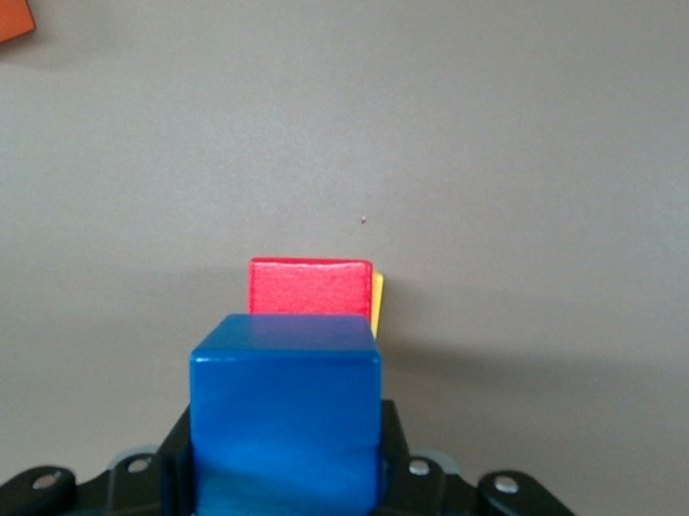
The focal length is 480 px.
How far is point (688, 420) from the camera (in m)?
0.274
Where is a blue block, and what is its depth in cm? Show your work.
Location: (285, 418)
Opposite edges: (190, 421), (381, 421)
Size in the image = 381 - 190 = 191 px
True size ~ 5.1 cm
Depth = focal length * true size / size in the image = 480 * 5.1 / 191 = 12.8 cm
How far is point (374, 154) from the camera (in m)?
0.288
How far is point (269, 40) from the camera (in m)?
0.294
